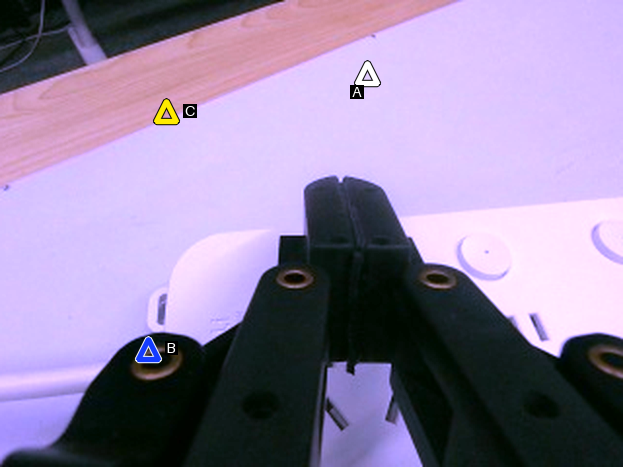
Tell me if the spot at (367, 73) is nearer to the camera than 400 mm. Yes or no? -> yes
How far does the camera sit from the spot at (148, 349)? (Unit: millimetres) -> around 64 mm
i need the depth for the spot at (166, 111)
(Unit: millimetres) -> around 237 mm
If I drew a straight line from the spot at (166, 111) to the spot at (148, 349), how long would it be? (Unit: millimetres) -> around 202 mm
